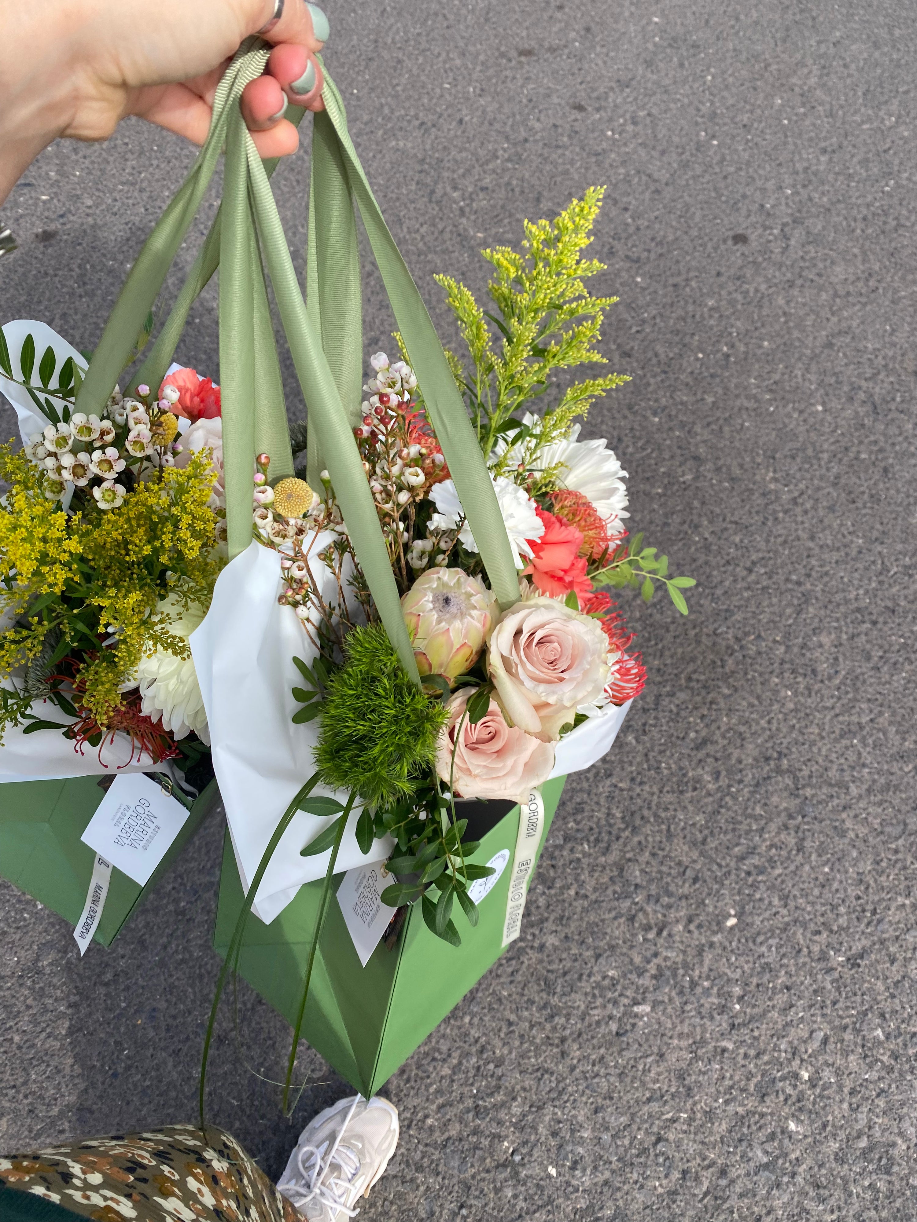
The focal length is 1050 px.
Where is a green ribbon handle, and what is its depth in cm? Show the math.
Location: (417, 345)
Edge pixels: (325, 74), (516, 601)
Apparent span = sqrt((516 - 325)^2 + (601 - 74)^2) = 561 px
Actual span: about 25.6 cm
Depth = focal length * actual span / apparent span = 1050 * 25.6 / 561 = 47.9 cm
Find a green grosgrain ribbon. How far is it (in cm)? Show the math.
Location: (307, 338)
Edge pixels: (219, 88), (415, 680)
Apparent span = sqrt((415 - 219)^2 + (680 - 88)^2) = 624 px
Actual span: about 28.6 cm
Depth = focal length * actual span / apparent span = 1050 * 28.6 / 624 = 48.1 cm
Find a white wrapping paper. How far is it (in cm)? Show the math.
Location: (272, 736)
Edge pixels: (202, 626), (393, 846)
Apparent span = sqrt((393 - 202)^2 + (846 - 626)^2) = 291 px
Actual span: about 14.3 cm
Depth = focal length * actual span / apparent span = 1050 * 14.3 / 291 = 51.6 cm
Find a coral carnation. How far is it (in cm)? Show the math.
Location: (558, 559)
Edge pixels: (543, 510), (565, 593)
Apparent span = sqrt((565 - 543)^2 + (593 - 510)^2) = 86 px
Actual span: about 4.5 cm
Depth = focal length * actual span / apparent span = 1050 * 4.5 / 86 = 54.9 cm
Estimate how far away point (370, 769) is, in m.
0.487
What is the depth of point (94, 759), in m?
0.561
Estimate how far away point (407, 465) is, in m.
0.546
